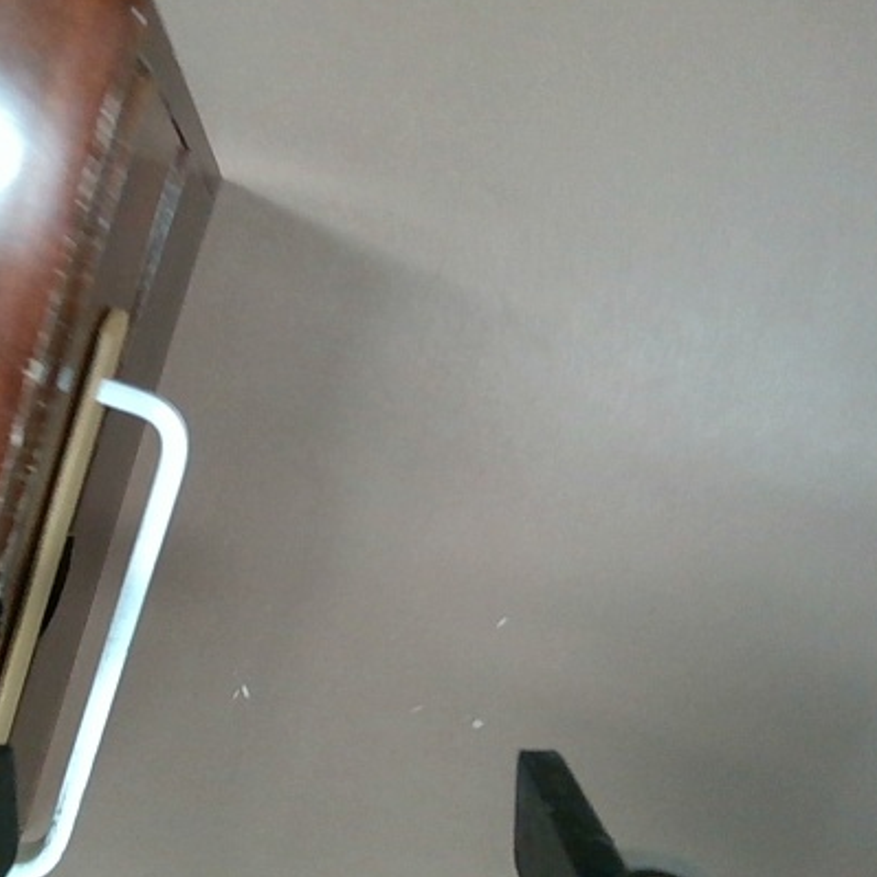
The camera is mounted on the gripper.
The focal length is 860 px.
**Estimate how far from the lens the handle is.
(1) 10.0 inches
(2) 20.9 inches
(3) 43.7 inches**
(1)

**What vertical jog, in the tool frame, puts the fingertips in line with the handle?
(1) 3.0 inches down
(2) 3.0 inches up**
(2)

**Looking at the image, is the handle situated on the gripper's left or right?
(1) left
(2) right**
(1)

